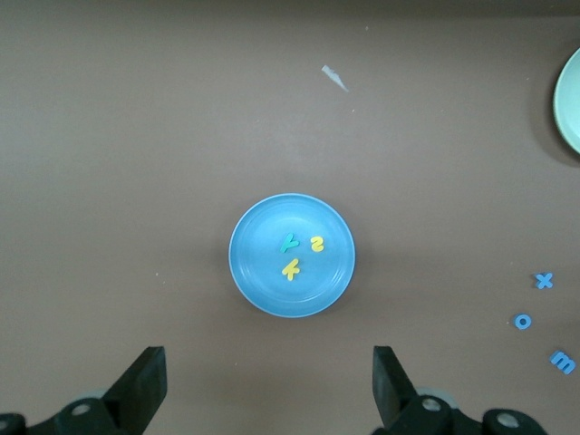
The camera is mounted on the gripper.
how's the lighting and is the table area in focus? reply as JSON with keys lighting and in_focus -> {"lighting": "soft and a bit dim", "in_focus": true}
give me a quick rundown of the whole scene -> A top-down view of a plain grey-brown surface with a blue plate in the middle holding three small letter-shaped pieces, two yellow and one green. Three blue letter-shaped pieces lie off to the right, and part of a pale green round dish shows at the right edge. Dark gripper fingers stick in from the bottom, and there's a small pale scrap near the top.
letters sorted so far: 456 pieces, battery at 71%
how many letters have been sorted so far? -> 456 pieces have been sorted so far.
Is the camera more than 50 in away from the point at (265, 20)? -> No.
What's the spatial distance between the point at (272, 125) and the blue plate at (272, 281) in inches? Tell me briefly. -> My estimate is 9.8 in.
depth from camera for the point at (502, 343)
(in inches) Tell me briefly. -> About 22.6 in.
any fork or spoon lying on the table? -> No, there's no fork or spoon in view.
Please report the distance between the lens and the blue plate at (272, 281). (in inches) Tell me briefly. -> Somewhere near 22.4 in.
